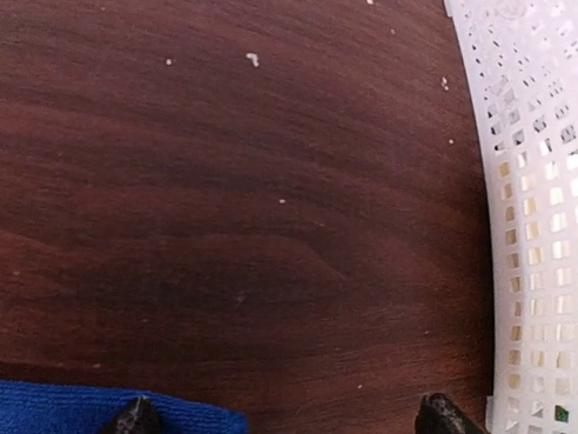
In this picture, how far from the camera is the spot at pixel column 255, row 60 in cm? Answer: 13.9 cm
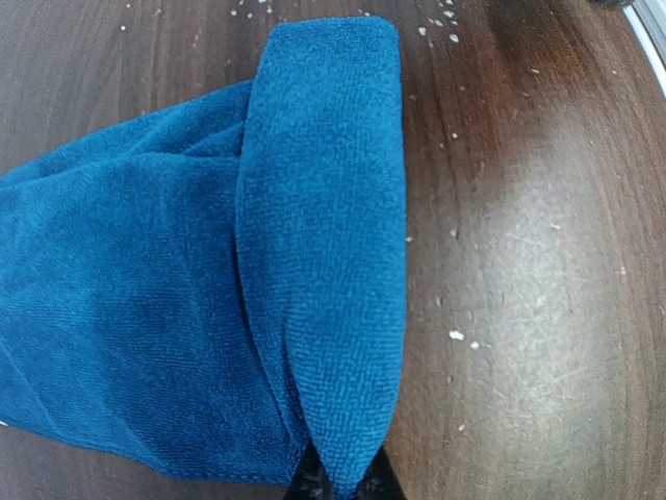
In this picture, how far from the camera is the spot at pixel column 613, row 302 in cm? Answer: 10.1 cm
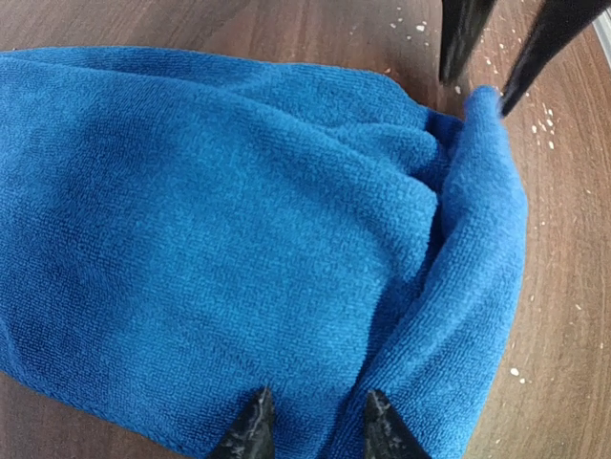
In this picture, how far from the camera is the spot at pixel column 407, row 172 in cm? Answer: 10.5 cm
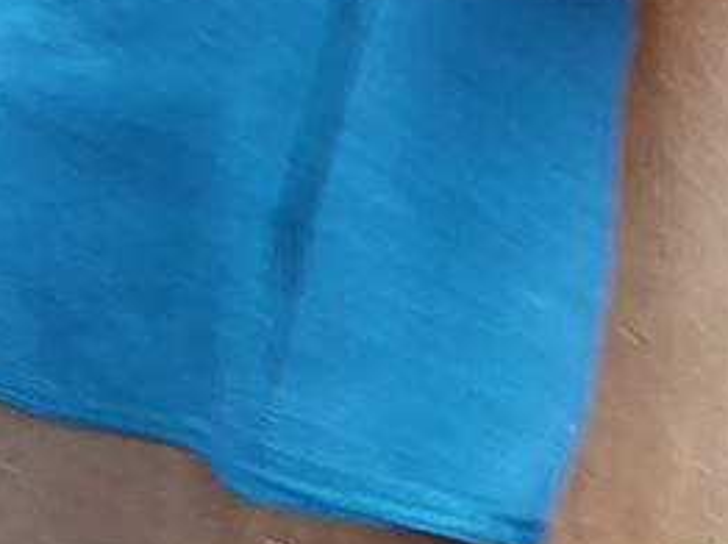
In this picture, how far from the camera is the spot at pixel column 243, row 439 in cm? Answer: 17.7 cm
